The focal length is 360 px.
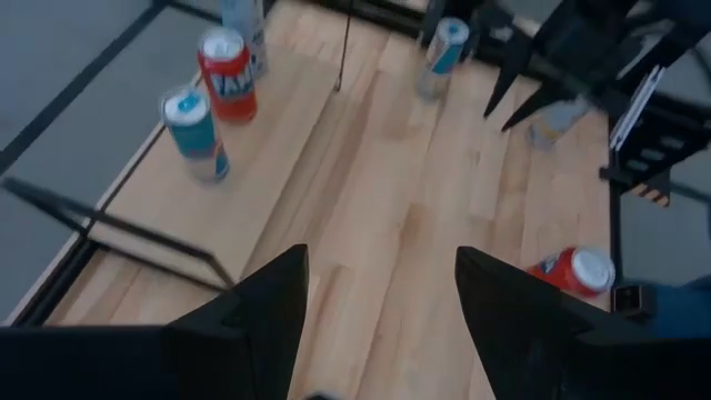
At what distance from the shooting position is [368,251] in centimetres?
52.8

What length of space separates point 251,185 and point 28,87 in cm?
173.0

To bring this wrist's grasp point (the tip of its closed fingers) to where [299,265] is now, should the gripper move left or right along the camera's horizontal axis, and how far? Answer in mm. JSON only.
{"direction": "left", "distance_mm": 25}

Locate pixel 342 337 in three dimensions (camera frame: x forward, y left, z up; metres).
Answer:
(0.470, 0.020, -0.175)

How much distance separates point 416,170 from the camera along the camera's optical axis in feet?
1.983

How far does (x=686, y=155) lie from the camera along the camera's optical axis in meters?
0.769

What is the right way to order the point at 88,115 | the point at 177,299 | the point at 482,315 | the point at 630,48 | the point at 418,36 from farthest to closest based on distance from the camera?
the point at 88,115, the point at 418,36, the point at 177,299, the point at 630,48, the point at 482,315

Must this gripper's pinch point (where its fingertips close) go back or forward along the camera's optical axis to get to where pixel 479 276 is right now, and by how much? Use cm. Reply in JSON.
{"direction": "back", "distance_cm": 1.9}

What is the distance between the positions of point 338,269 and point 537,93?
0.332 m

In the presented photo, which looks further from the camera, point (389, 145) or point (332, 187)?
point (389, 145)

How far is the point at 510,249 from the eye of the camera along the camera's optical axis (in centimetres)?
56.5

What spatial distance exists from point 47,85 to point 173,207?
1660 mm

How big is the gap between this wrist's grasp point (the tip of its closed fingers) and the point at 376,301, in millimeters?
405

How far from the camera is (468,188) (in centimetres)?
60.4

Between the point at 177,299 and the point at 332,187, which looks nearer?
the point at 177,299

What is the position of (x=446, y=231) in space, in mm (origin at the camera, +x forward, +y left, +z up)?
(562, -137, -44)

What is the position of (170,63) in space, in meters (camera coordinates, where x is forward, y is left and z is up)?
(1.720, 0.904, 0.673)

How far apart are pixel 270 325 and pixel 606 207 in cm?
72.2

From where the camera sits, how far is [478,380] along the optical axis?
47.0cm

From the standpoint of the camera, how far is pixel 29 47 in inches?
64.69

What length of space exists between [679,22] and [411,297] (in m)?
0.401

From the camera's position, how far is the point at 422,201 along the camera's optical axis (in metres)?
0.579

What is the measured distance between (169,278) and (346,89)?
42.8 centimetres

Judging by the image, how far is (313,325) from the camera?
471mm

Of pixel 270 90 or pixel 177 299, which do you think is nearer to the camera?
pixel 177 299

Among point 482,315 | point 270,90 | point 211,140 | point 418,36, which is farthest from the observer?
point 418,36

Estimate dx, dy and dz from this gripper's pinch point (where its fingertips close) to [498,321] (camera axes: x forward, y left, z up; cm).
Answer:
(-2.7, -2.2, -0.8)
